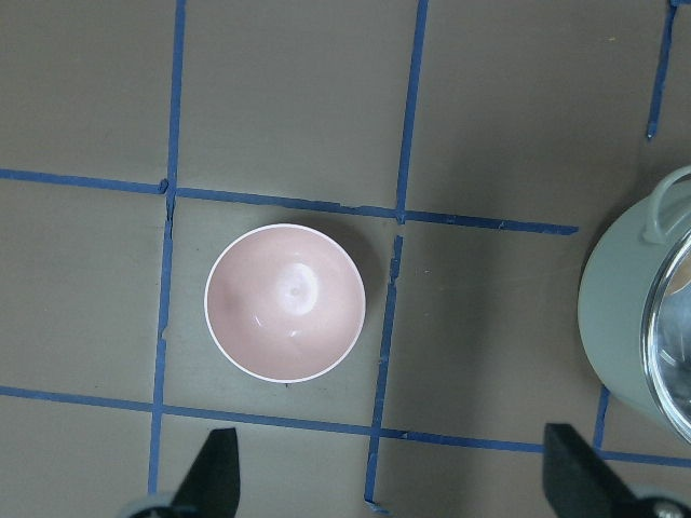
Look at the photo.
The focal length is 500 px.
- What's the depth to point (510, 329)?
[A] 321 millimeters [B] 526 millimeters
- [B]
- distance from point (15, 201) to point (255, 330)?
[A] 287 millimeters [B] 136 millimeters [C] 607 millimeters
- [A]
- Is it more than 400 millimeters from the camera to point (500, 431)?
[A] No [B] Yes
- [B]
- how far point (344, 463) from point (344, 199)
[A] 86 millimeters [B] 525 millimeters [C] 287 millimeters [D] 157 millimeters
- [C]
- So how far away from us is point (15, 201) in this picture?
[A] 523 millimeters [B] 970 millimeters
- [A]
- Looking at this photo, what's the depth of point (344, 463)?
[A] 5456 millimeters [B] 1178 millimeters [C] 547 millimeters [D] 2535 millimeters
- [C]
